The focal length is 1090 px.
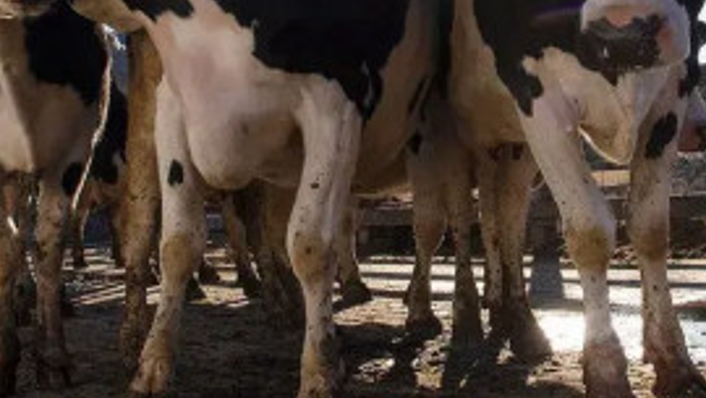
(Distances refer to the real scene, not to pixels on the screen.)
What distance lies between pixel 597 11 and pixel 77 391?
9.46ft

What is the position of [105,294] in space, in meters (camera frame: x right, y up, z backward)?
(-2.23, -0.85, -10.41)

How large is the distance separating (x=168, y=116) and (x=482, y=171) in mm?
1929

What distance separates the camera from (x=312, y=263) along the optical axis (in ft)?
12.4

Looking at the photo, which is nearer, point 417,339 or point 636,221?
point 636,221

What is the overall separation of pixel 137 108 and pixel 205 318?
106 inches

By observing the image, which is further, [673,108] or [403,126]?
[403,126]

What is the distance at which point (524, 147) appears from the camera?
551cm

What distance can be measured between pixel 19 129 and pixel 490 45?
7.91 ft

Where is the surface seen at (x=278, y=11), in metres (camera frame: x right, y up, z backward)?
(-0.26, 0.66, -3.85)

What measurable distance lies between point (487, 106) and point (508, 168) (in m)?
0.76

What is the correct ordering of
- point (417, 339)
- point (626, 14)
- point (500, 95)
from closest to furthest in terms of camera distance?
point (626, 14), point (500, 95), point (417, 339)

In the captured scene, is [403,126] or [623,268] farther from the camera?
[623,268]

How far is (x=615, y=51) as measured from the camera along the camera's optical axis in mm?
3230

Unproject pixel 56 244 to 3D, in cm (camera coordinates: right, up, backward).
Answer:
(-141, -21, -547)

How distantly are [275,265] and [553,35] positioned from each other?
347cm

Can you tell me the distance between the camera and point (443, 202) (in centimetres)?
583

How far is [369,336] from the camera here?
19.9 ft

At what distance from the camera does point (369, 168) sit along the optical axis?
506 centimetres

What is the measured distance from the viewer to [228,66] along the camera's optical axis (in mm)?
3989

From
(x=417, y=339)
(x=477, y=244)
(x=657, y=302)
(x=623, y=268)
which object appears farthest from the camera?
(x=477, y=244)

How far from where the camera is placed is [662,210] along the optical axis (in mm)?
4127

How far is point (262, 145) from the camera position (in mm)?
4066
